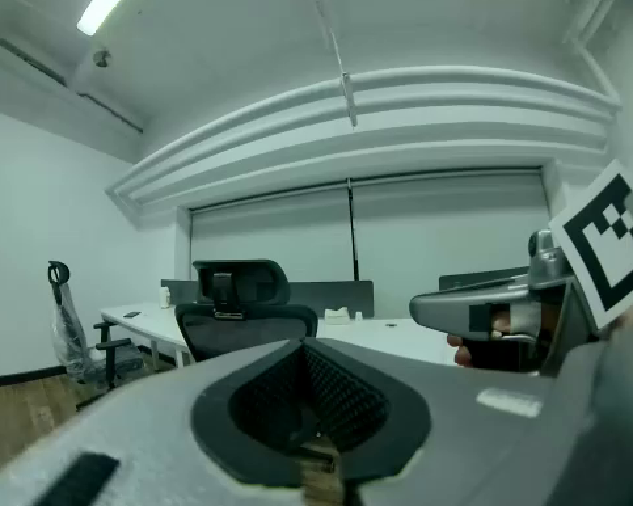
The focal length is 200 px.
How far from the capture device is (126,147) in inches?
66.69

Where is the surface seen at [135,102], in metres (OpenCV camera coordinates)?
(-2.281, -1.958, 1.528)

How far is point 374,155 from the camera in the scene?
4.275ft

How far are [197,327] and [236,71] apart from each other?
2404mm

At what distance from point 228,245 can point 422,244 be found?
1660 millimetres

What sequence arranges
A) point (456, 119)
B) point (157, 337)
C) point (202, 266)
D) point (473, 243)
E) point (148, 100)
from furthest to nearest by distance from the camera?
1. point (148, 100)
2. point (473, 243)
3. point (456, 119)
4. point (157, 337)
5. point (202, 266)

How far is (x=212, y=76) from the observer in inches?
60.09

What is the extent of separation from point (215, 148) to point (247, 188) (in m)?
0.42

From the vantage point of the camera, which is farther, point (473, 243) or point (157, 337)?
point (473, 243)

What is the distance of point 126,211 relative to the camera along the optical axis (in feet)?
5.71

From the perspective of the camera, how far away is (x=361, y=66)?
1.28 meters

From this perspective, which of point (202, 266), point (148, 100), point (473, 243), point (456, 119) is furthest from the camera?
point (148, 100)

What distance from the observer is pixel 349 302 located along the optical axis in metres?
1.19

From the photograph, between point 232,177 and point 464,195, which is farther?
point 232,177

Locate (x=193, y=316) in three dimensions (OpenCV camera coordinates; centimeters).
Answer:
(-41.8, 22.4, 58.7)

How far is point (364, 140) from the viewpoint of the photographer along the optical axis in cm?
127.4

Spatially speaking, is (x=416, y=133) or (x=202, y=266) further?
(x=416, y=133)

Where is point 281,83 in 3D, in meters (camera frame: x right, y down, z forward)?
(-0.288, -1.574, 1.458)

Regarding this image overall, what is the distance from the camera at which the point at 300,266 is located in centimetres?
159.6

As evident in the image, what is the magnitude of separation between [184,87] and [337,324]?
9.502ft

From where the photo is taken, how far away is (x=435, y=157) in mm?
1205

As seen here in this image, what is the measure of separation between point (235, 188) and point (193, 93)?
4.993 feet

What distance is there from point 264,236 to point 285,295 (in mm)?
1168
